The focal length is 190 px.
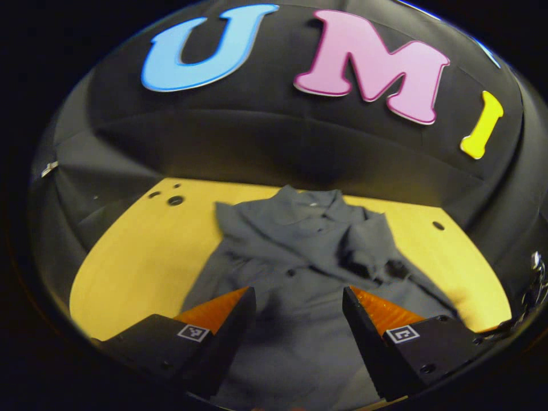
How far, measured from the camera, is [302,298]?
0.236 meters

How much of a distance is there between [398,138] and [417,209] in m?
0.339

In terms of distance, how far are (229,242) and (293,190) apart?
262 millimetres

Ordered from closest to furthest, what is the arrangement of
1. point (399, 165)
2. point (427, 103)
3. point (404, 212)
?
point (427, 103)
point (399, 165)
point (404, 212)

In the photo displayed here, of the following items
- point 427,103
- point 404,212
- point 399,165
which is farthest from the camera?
point 404,212

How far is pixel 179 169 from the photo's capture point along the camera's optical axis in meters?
0.535

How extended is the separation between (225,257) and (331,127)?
1.245 feet

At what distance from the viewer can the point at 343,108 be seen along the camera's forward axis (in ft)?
1.074

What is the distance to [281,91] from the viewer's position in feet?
1.042

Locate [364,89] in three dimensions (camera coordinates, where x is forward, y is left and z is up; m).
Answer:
(0.280, -0.179, 0.285)

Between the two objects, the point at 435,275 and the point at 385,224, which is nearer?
the point at 435,275

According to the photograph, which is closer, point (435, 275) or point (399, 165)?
point (435, 275)

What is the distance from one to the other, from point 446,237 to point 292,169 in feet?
1.860

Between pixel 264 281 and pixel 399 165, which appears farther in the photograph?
pixel 399 165

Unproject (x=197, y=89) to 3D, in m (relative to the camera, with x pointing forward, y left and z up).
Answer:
(0.314, 0.189, 0.300)

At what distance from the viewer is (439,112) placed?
258 mm

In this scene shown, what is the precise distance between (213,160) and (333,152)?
330mm

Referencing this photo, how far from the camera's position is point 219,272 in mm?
273

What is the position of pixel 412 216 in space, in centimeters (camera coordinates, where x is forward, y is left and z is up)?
(48.1, -46.0, -3.8)

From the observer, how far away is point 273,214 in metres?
0.448

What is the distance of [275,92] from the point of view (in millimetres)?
321

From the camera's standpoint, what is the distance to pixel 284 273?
277 mm

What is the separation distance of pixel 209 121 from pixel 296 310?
0.475 m
